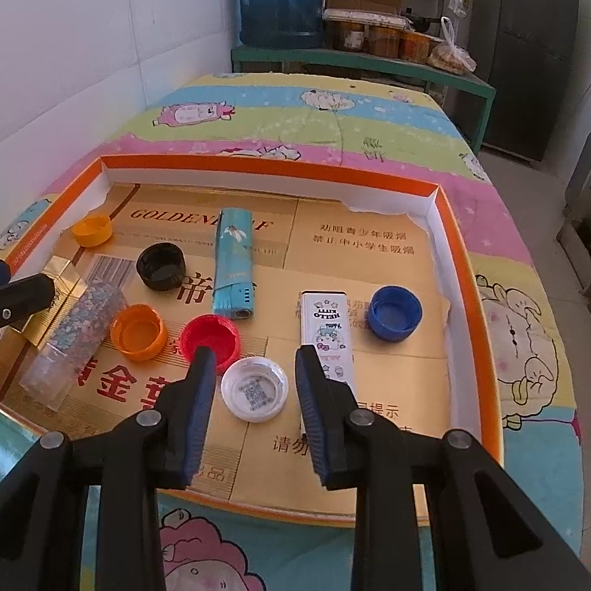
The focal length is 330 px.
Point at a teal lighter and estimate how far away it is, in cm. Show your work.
Position in the image: (233, 241)
Edges: (215, 262), (252, 264)
Apparent size = sqrt((252 - 215)^2 + (264 - 262)^2) = 37 px
Actual size: about 2.2 cm
Depth = focal length * actual size / apparent size = 330 * 2.2 / 37 = 19.6 cm
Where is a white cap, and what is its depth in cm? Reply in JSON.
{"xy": [254, 385], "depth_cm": 15.1}
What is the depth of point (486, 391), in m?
0.121
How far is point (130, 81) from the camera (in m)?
0.430
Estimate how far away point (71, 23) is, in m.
0.269
